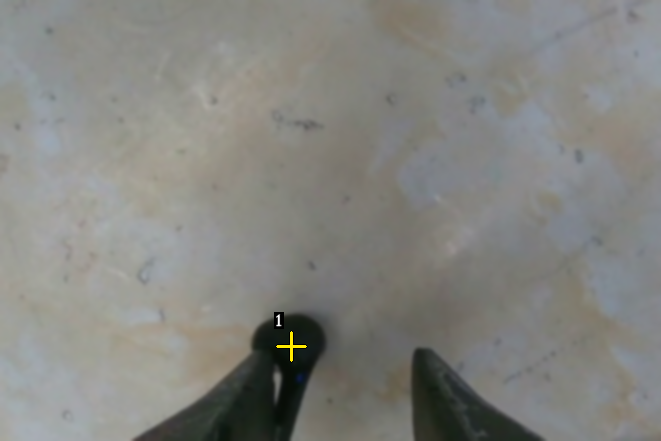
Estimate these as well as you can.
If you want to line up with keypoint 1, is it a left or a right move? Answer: left
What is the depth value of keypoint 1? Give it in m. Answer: 0.153
